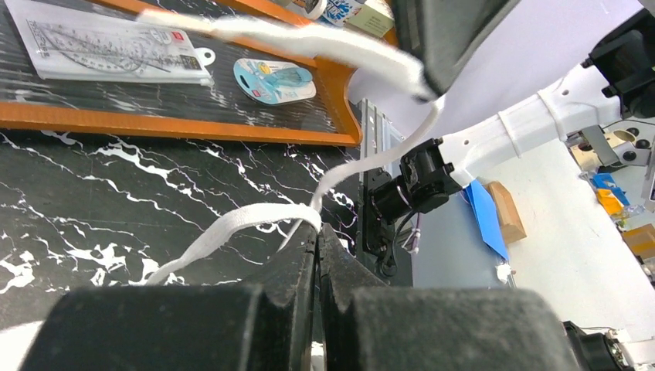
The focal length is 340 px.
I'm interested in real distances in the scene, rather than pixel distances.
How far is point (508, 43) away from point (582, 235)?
6.938 feet

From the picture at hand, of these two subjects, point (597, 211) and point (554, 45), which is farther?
point (597, 211)

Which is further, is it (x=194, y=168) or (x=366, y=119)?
(x=366, y=119)

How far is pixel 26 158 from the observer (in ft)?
0.846

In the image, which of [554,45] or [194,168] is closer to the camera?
[194,168]

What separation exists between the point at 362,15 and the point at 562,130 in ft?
0.951

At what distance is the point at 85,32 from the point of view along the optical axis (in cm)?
31.8

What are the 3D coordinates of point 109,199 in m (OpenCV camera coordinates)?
(-0.183, 0.009, 0.285)

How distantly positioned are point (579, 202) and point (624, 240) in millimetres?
346

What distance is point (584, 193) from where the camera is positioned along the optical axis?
2.257 m

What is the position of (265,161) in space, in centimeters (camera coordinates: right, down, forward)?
(-7.4, -3.5, 44.1)

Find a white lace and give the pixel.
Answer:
[232,223]

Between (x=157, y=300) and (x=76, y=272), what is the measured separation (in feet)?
0.898

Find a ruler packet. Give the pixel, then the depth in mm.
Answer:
(108, 50), 327 mm

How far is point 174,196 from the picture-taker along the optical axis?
0.328 meters

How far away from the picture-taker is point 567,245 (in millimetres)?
2184

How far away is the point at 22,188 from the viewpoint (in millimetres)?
246

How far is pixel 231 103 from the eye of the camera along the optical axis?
1.387 feet

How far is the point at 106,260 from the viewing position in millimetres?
262
